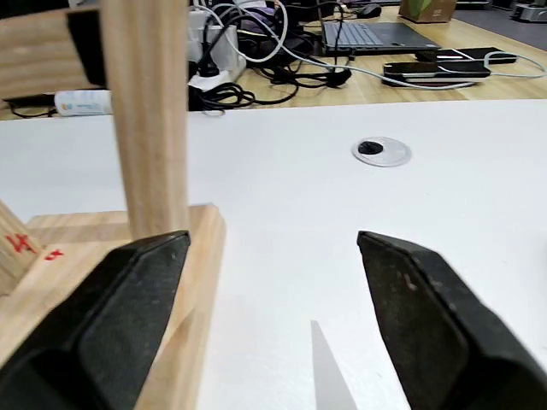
<question>Is the camera more than 5 centimetres away from point <158, 375>?
a) Yes b) No</question>
<answer>a)</answer>
<question>Using depth, how far is point <275, 348> from point <300, 345>?
a) 1.4 centimetres b) 2.7 centimetres</question>
<answer>a)</answer>
<question>Point <499, 58> and point <375, 134>: which one is nearer to the camera?
a) point <499, 58> b) point <375, 134></question>
<answer>b)</answer>
